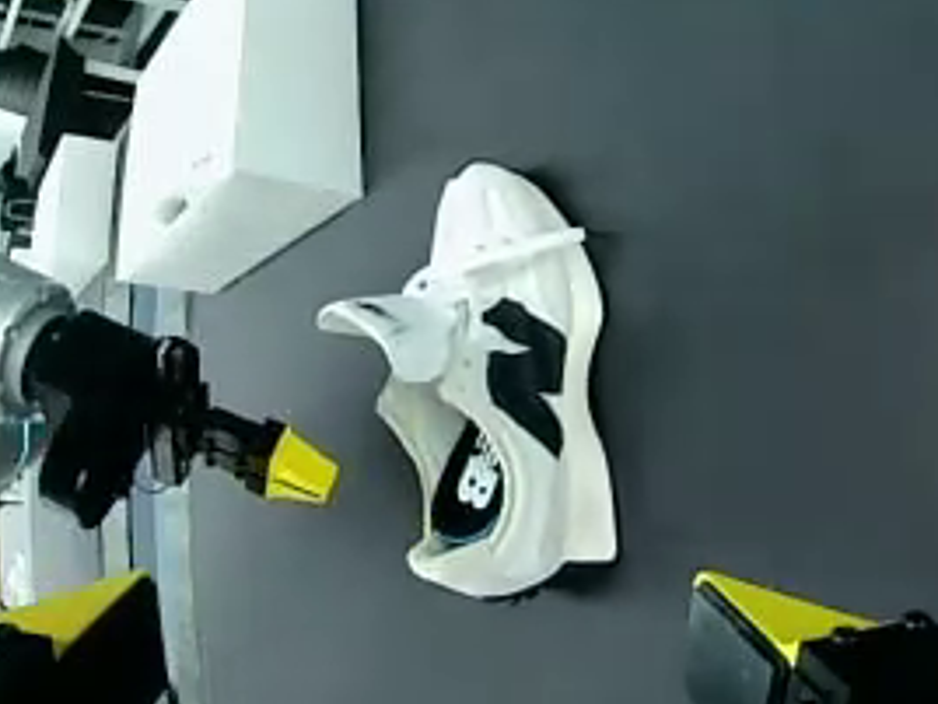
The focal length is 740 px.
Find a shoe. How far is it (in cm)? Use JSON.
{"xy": [488, 334], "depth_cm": 43.8}
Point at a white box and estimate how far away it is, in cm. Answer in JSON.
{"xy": [246, 103], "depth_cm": 63.4}
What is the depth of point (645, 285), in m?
0.441
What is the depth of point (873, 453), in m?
0.315
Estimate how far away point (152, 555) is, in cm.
115.8
